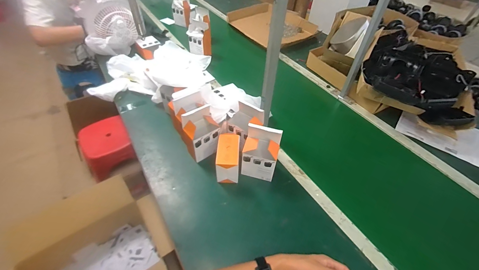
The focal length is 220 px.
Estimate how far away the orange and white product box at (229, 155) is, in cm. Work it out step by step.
Endpoints: (228, 133), (226, 183)
Physical size ≈ 15.0 cm
Size in the image = √((228 - 226)² + (183 - 133)²) = 50 px
Depth = focal length × physical size / size in the image = 220 × 15.0 / 50 = 66.0 cm
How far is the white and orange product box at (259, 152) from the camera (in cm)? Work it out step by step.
Endpoints: (266, 126), (254, 177)
Physical size ≈ 15.4 cm
Size in the image = √((266 - 254)² + (177 - 126)²) = 52 px
Depth = focal length × physical size / size in the image = 220 × 15.4 / 52 = 65.2 cm
